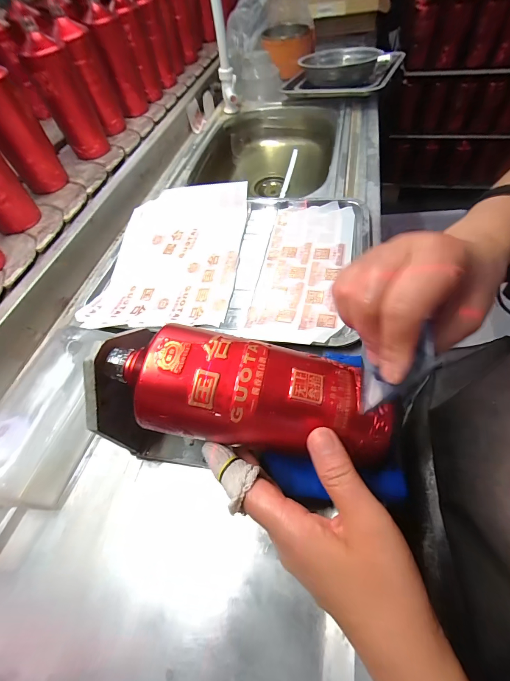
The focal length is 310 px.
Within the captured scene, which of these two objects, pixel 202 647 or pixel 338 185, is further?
pixel 338 185

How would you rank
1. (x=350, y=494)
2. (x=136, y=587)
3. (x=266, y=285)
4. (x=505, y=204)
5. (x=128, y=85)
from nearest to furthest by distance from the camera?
(x=350, y=494) → (x=505, y=204) → (x=136, y=587) → (x=266, y=285) → (x=128, y=85)

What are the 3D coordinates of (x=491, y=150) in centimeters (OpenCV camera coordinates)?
(108.4, -87.5, 132.1)

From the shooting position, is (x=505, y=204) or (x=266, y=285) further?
(x=266, y=285)

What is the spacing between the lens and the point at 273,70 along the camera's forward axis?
2.394ft

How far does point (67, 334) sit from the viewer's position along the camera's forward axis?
0.380 m

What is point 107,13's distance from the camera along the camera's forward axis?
61.7cm

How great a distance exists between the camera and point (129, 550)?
29.5 cm

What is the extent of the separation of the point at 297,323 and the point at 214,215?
270 millimetres

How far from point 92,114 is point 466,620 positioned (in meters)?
0.918

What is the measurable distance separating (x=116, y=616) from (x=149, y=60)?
1.068m

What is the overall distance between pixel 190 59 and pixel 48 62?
0.625 m

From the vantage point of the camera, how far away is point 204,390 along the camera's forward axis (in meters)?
0.214

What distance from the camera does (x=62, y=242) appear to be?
0.490 metres

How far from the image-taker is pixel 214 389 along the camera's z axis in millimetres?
215

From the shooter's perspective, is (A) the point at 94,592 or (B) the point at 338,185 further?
(B) the point at 338,185

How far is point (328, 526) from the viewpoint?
0.627 feet

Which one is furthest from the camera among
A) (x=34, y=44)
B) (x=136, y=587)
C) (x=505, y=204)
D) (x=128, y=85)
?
(x=128, y=85)

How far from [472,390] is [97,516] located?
13.82 inches

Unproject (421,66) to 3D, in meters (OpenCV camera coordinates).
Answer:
(0.669, -1.102, 1.147)

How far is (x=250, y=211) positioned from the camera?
521mm

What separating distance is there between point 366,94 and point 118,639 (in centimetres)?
97.2

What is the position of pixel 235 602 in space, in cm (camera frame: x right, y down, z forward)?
(-1.4, 20.2, 25.9)
